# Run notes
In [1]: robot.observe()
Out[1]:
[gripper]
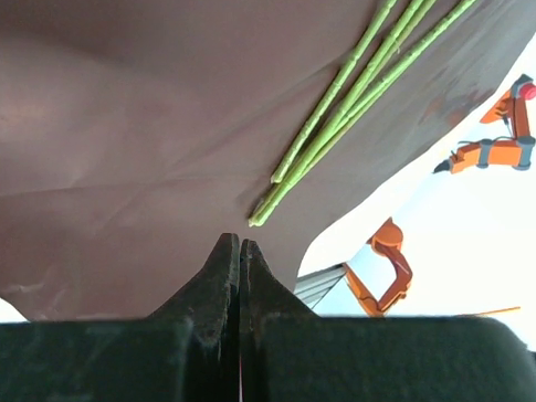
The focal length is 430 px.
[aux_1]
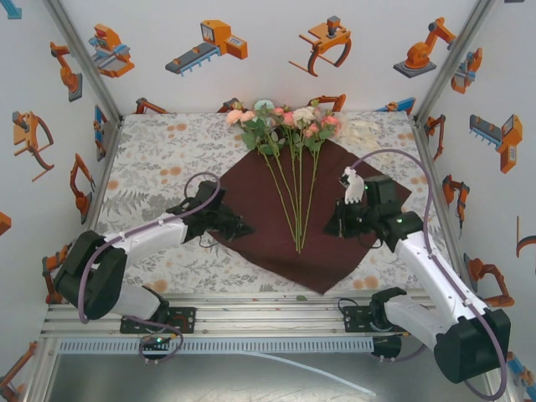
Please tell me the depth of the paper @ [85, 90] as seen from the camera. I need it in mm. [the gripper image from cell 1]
134mm
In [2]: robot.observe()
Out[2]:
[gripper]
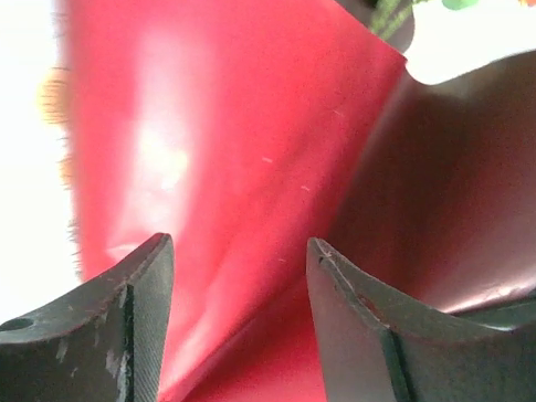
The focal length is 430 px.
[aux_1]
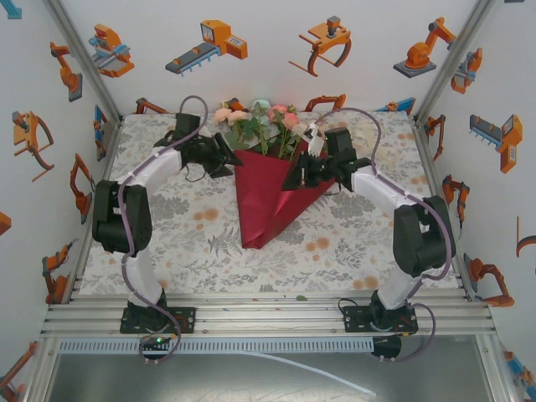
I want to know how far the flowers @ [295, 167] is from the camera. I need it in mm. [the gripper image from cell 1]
286mm
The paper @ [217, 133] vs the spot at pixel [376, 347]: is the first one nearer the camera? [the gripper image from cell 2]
no
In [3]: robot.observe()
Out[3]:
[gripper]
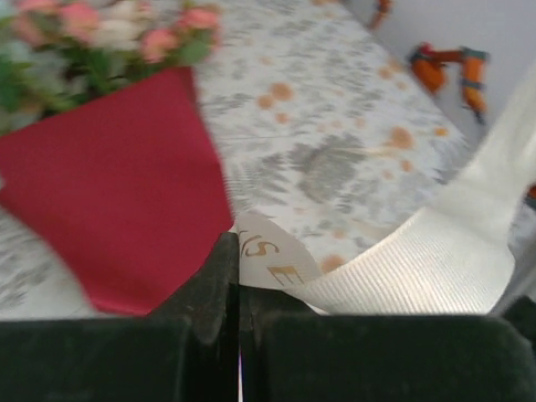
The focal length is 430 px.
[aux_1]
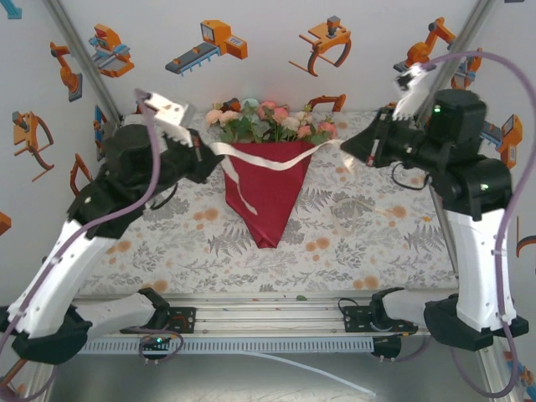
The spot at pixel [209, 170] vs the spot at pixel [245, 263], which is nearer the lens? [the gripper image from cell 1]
the spot at pixel [245, 263]
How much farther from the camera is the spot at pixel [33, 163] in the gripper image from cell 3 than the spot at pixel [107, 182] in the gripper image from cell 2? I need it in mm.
252mm
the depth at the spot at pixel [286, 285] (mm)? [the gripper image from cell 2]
325mm
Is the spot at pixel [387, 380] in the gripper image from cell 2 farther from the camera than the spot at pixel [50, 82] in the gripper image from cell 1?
no
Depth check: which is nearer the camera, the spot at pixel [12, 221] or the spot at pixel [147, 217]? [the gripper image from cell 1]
the spot at pixel [12, 221]
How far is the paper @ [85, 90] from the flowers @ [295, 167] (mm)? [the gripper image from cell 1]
171mm
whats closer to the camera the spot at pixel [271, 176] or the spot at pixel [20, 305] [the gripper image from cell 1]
the spot at pixel [20, 305]
